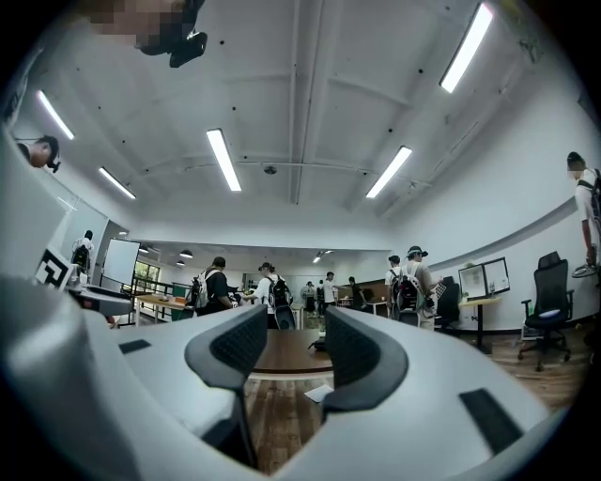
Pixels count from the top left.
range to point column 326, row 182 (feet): 10.4
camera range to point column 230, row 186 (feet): 7.5
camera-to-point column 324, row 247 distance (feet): 11.3
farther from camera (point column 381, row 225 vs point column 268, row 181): point column 381, row 225
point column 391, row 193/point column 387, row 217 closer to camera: point column 391, row 193
